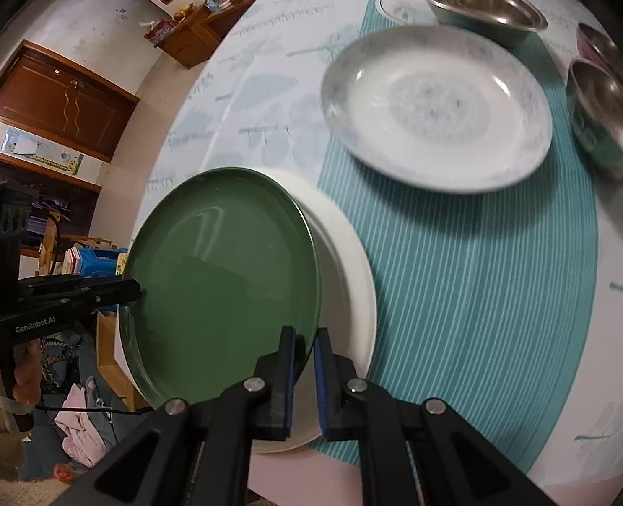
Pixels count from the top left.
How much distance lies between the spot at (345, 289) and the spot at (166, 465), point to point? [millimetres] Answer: Roughly 127 millimetres in a straight line.
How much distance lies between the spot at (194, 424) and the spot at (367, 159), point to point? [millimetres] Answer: Roughly 155 millimetres in a straight line.
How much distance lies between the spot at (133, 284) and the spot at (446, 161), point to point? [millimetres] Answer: Roughly 255 millimetres in a straight line.
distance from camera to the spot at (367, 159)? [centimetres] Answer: Depth: 15 centimetres.
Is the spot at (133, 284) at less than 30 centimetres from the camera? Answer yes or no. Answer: Yes.
